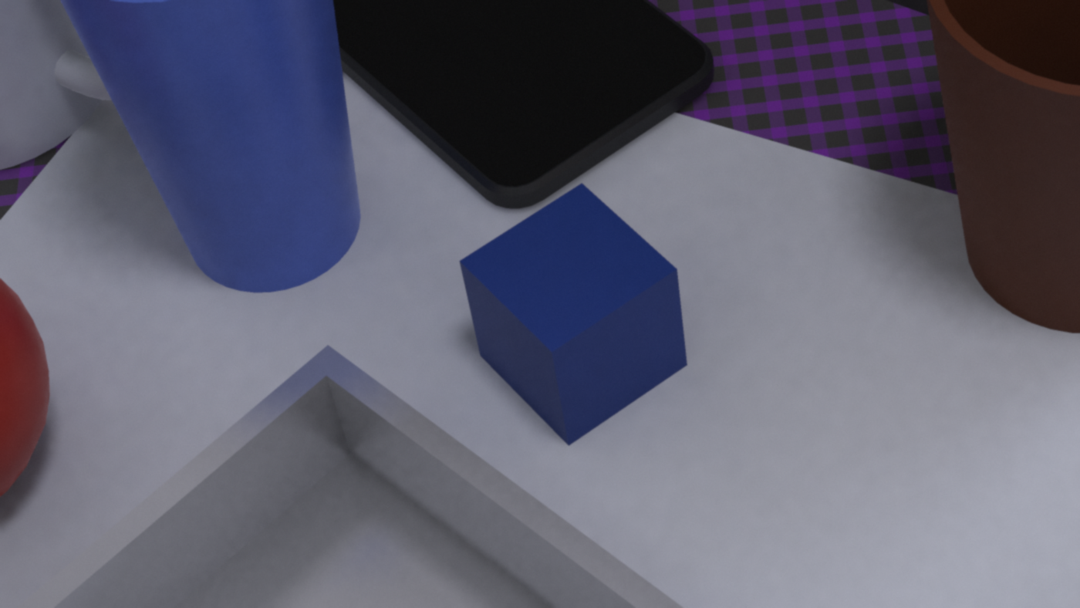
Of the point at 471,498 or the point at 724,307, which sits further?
the point at 724,307

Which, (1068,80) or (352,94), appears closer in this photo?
(1068,80)

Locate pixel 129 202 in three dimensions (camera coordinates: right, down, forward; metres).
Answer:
(-0.110, -0.027, 0.604)

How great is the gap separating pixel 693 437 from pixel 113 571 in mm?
139

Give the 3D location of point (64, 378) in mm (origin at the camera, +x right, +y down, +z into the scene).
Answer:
(-120, 19, 568)

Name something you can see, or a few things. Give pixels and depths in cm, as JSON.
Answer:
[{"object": "block", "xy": [575, 312], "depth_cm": 51.5}]

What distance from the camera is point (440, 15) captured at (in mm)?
624

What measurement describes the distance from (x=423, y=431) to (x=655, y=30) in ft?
0.526

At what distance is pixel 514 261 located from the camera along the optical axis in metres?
0.527

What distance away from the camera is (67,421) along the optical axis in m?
0.559

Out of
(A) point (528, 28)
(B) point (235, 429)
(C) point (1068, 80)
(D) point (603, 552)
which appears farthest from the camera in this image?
(A) point (528, 28)

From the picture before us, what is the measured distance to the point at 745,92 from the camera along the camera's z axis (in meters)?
0.605

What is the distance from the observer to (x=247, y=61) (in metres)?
0.508

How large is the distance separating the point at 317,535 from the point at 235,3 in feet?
0.410

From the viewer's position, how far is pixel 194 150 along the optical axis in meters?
0.530

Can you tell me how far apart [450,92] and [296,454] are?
5.03 inches

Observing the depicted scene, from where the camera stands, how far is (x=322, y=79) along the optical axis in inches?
21.02

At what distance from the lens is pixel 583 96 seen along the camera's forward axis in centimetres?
59.8
